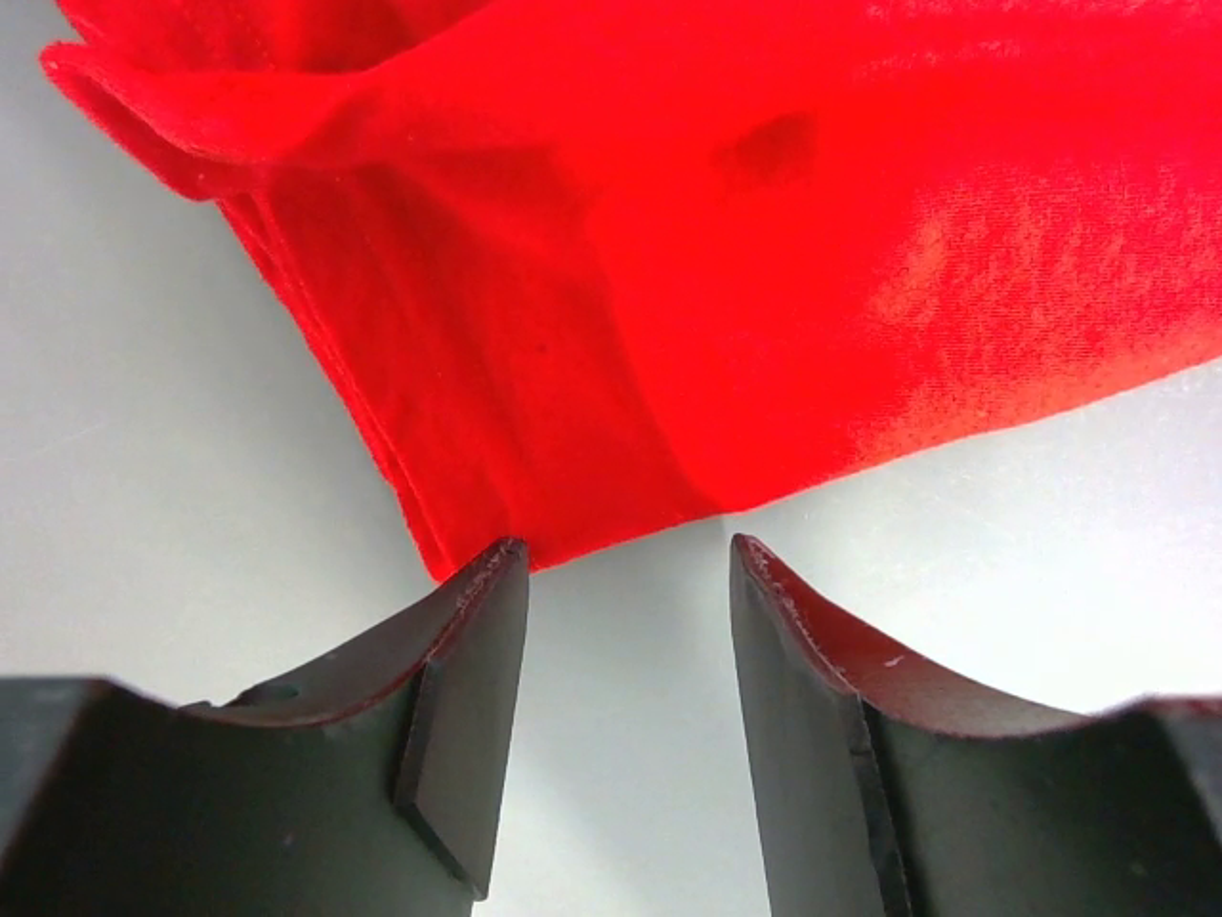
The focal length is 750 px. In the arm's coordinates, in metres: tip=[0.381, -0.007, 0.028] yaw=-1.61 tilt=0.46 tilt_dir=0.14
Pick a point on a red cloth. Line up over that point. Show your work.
Red cloth: at (631, 268)
Going straight down, the gripper lands at: (627, 547)
Offset right in the image ~ 0.002 m
Offset up in the image ~ 0.058 m
Image right, in the arm's axes = (cos(yaw), sin(yaw)) = (cos(-1.61), sin(-1.61)) = (-0.039, -0.999)
Image up, in the arm's axes = (-sin(yaw), cos(yaw)) = (0.999, -0.039)
Move = offset right * image right + offset up * image up = 0.002 * (-0.039, -0.999) + 0.058 * (0.999, -0.039) = (0.058, -0.004) m
Target = tip + move = (0.381, -0.007) + (0.058, -0.004) = (0.439, -0.011) m
Distance to move = sqrt(0.058**2 + (-0.004)**2) = 0.058 m
Lined up already (within 0.02 m)? 0.058 >= 0.02, so no
